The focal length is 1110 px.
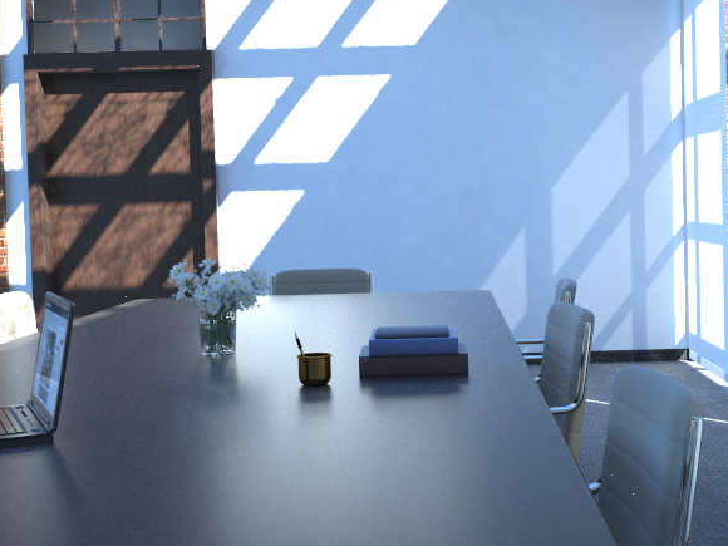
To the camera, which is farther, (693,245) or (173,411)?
(693,245)

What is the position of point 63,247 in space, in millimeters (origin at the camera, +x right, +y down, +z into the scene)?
(-2275, -195, 8682)

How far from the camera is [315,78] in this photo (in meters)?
8.40

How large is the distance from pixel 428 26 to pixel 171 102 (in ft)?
6.67

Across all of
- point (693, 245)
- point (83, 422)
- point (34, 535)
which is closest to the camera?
point (34, 535)

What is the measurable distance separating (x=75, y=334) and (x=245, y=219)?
4271 millimetres

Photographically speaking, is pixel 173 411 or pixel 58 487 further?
pixel 173 411

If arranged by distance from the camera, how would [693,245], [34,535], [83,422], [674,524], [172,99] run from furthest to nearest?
[172,99], [693,245], [83,422], [674,524], [34,535]

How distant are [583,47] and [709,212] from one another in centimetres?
168

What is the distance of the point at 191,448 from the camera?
7.29ft

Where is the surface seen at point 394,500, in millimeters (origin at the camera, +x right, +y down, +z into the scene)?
(50, 360, 1778)

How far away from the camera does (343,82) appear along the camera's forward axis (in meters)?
8.39

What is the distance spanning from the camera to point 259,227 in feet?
27.9

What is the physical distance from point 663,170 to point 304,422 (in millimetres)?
6393

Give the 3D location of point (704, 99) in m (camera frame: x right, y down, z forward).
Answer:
(2.35, -1.20, 7.49)

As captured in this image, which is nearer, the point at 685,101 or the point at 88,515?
the point at 88,515

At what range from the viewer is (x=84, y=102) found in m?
8.60

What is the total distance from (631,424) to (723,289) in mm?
5230

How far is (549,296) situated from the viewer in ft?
27.5

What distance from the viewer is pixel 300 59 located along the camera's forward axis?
27.6 feet

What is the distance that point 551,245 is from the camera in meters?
8.36

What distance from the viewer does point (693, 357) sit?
26.6ft

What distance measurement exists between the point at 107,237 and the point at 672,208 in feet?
14.1
